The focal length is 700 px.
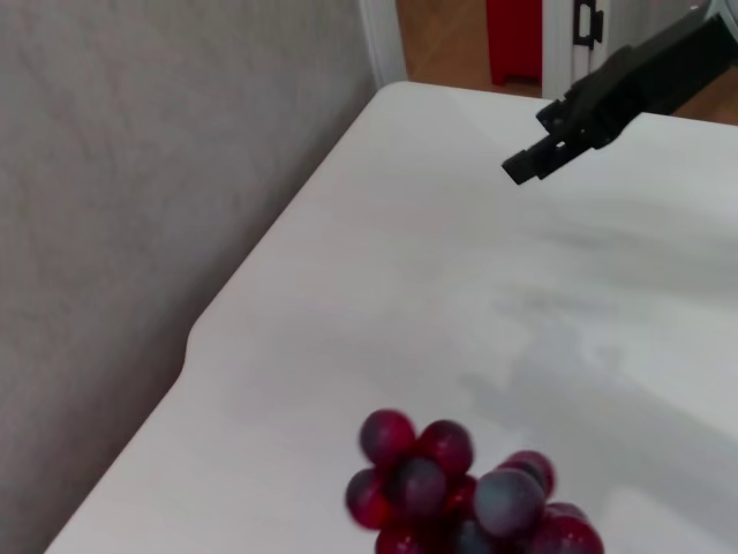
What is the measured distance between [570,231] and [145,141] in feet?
1.160

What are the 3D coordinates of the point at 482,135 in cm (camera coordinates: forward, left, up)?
(68.8, -11.8, 14.1)

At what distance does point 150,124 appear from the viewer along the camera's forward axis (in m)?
0.567

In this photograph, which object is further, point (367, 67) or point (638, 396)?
point (367, 67)

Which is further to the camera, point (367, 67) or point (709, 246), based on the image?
point (367, 67)

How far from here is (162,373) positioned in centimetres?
64.5

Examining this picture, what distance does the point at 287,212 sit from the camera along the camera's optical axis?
679 millimetres

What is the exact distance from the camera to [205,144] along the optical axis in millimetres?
624

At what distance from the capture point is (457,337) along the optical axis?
538 millimetres

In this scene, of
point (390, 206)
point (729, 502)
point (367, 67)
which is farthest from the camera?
point (367, 67)

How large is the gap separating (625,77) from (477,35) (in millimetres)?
1672

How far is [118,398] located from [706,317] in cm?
46.8

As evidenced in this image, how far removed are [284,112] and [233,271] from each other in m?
0.167

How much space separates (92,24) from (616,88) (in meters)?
0.355

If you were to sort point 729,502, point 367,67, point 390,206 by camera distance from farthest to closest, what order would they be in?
point 367,67 > point 390,206 > point 729,502

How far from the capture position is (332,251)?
0.627m

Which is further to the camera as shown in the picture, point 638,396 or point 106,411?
point 106,411

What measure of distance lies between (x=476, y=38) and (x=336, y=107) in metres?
1.307

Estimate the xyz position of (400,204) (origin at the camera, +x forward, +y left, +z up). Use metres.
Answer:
(0.648, -0.036, 0.070)

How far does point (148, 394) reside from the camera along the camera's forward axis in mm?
636

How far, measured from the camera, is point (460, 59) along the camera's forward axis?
1905 mm

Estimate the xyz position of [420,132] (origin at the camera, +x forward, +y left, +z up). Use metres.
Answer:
(0.711, -0.060, 0.150)

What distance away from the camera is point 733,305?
1.669ft
